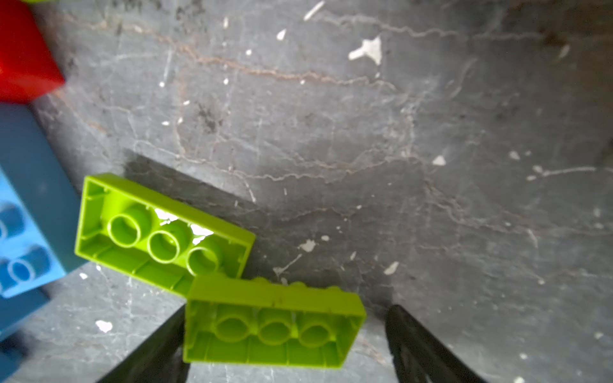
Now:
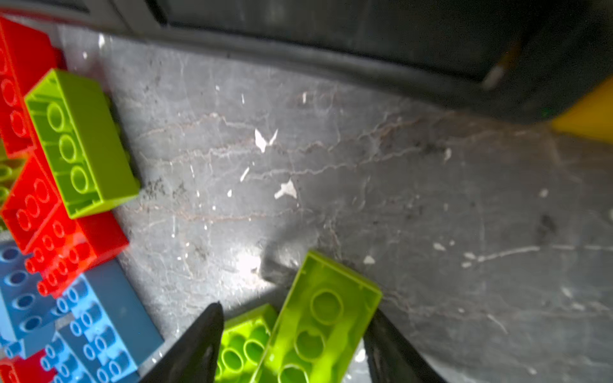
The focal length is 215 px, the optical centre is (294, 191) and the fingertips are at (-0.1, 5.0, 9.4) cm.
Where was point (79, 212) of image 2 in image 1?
out of view
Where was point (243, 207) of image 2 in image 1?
[298, 61]
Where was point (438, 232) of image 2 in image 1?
[520, 139]
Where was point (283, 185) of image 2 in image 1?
[365, 42]
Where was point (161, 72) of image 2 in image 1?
out of view
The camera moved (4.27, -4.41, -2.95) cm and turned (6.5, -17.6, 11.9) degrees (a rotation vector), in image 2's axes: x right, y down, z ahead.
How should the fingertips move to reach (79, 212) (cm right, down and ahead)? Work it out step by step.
Match in image 1: out of view, so can't triangulate
Estimated depth ≈ 11.3 cm
Right of the camera = (x - centre x) · depth / focal length = (79 - 294) · 11.3 / 215 = -11.3 cm
Down from the camera = (y - centre y) · depth / focal length = (212 - 191) · 11.3 / 215 = 1.1 cm
Offset = (right, down, depth) - fingertips = (-11.3, 1.1, 11.3) - (-0.1, 5.0, 9.4) = (-11.2, -3.9, 1.9) cm
Between the fingers? no
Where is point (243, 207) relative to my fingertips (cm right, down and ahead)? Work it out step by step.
Match in image 1: (298, 61)
Lens distortion: small
With the camera's turn undone = (298, 61) rotated by (-6.5, 17.6, -11.9) degrees = (339, 84)
Disparity in y = 84 - 207 = -123 px
Pixels from centre = 84 - 191 = -107 px
Depth = (focal length · move down - pixels from centre · move ahead) / disparity = (215 · (-4.41) - (-107) · (-2.95)) / (-123) = (-948.15 - 315.65) / (-123) = -1263.8 / (-123) = 10.3 cm
Right of the camera = (x - centre x) · depth / focal length = (243 - 294) · 10.3 / 215 = -2.4 cm
Down from the camera = (y - centre y) · depth / focal length = (207 - 191) · 10.3 / 215 = 0.8 cm
Offset = (right, down, depth) - fingertips = (-2.4, 0.8, 10.3) - (-0.1, 5.0, 9.4) = (-2.3, -4.2, 0.9) cm
Between the fingers? no
